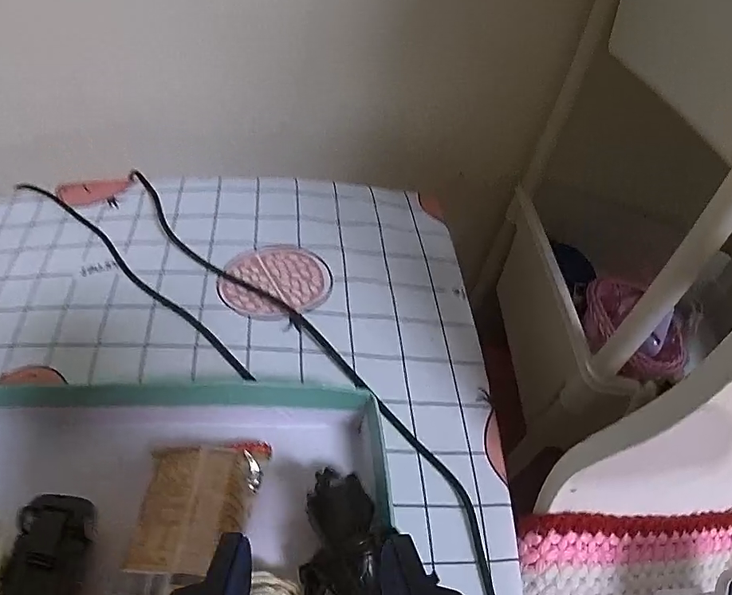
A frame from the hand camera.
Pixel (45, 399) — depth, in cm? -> Estimated at 19 centimetres.
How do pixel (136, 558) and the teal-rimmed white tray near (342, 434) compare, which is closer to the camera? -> Pixel (136, 558) is the nearer one.
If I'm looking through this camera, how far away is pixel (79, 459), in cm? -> Looks like 18 centimetres.
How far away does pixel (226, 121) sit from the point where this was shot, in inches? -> I'd estimate 14 inches.
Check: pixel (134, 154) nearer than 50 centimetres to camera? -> yes
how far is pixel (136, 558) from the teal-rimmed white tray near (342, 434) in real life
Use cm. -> Straight line: 11 centimetres.
